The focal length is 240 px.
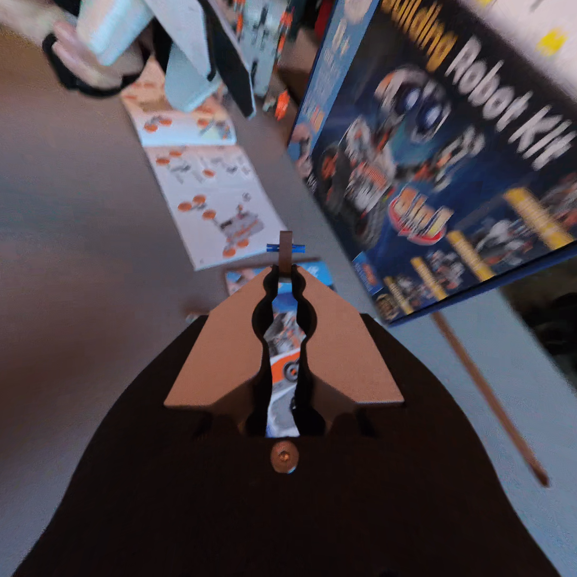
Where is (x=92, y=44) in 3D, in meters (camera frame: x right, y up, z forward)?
(-0.097, 0.120, 0.119)

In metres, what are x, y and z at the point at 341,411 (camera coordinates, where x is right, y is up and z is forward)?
(0.014, -0.033, 0.066)

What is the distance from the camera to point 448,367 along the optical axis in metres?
0.31

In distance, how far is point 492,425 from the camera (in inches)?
11.43

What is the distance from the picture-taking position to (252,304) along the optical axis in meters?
0.10

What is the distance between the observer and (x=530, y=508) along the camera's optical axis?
261 mm

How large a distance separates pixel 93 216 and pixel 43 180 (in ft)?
0.20

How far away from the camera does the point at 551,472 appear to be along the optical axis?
29.0 centimetres

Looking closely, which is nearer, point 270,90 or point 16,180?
point 16,180

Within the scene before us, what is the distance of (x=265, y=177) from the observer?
13.69 inches

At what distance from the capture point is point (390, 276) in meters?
0.28

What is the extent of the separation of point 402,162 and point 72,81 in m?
0.27

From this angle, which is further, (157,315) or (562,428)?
(562,428)

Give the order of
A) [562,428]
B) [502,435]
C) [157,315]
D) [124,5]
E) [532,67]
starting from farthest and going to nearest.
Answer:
1. [562,428]
2. [502,435]
3. [157,315]
4. [532,67]
5. [124,5]

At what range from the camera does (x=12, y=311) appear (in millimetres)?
191

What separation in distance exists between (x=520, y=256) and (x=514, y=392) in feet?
0.85

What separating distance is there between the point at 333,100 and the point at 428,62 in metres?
0.12
